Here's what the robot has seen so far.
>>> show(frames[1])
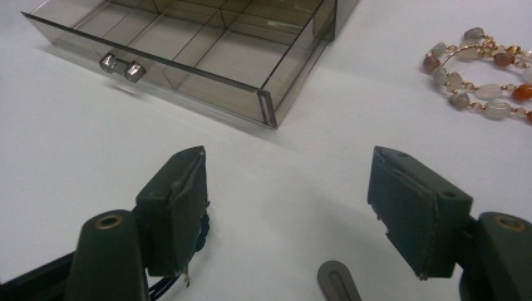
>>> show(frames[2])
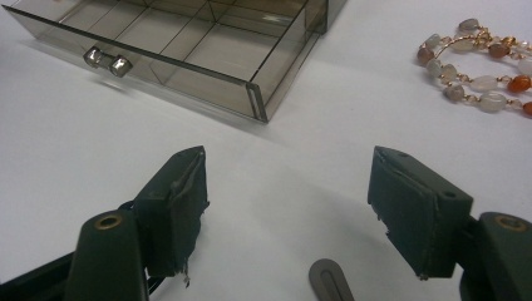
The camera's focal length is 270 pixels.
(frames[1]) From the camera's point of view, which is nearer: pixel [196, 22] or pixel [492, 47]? pixel [492, 47]
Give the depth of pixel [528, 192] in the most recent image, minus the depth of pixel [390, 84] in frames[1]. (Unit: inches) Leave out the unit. -1.8
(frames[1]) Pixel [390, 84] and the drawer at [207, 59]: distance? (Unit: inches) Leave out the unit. 5.0
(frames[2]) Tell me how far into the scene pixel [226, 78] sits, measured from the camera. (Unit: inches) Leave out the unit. 5.3
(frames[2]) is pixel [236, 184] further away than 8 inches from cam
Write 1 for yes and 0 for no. 0
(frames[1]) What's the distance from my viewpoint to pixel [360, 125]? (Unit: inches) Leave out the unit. 5.9
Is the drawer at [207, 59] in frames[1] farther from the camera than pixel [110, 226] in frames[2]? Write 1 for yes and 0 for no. 1
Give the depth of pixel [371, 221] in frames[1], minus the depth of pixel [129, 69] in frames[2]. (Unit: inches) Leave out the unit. -2.0
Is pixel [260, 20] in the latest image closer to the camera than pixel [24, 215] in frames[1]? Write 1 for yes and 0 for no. 0
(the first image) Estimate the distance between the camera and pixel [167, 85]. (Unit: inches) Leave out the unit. 7.3
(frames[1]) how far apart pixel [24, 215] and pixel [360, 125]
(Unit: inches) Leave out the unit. 7.6
